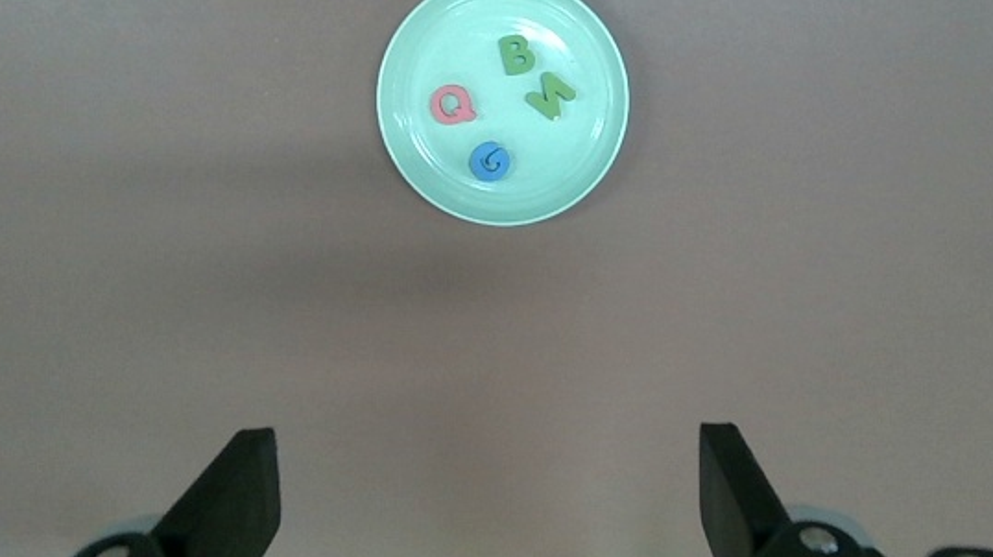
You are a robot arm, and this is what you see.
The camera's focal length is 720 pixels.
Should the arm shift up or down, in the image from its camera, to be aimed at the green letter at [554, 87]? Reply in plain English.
Direction: up.
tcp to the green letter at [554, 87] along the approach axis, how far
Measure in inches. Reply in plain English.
Around 16.7in to go.
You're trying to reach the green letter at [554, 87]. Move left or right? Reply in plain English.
Right for the green letter at [554, 87].
